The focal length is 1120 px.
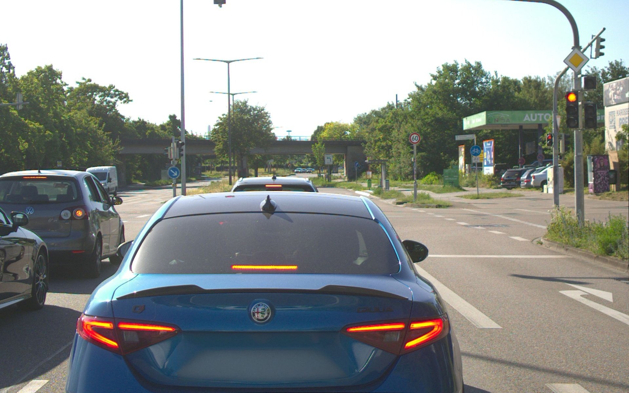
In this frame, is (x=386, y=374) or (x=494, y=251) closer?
(x=386, y=374)

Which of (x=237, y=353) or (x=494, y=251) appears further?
(x=494, y=251)

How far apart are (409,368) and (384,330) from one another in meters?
0.19

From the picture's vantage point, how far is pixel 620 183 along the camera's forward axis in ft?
183

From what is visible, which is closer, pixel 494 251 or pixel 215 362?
pixel 215 362

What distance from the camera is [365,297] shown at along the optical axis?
189 inches

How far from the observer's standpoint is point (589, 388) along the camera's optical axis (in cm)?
817

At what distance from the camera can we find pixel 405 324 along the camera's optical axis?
15.3 ft

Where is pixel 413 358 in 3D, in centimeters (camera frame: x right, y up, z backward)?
(42, -68, -466)

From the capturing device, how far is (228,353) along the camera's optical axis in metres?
4.45

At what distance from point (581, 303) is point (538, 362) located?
4731mm

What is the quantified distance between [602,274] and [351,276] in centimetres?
1365

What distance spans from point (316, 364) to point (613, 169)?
5307cm

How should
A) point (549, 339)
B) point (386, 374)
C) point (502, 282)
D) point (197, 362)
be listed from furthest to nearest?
point (502, 282)
point (549, 339)
point (386, 374)
point (197, 362)

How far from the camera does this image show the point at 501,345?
10.2 meters

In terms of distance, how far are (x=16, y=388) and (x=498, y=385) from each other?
3445mm

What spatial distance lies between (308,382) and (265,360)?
0.20 meters

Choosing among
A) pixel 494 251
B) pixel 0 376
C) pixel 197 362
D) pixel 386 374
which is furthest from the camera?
pixel 494 251

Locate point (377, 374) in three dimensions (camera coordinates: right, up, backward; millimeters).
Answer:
(264, -736, -4574)

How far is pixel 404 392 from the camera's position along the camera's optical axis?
181 inches

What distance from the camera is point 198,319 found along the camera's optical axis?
4.57 metres

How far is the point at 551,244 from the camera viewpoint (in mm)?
24550

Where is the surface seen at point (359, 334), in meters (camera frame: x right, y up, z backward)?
(0.19, -0.58, -4.58)
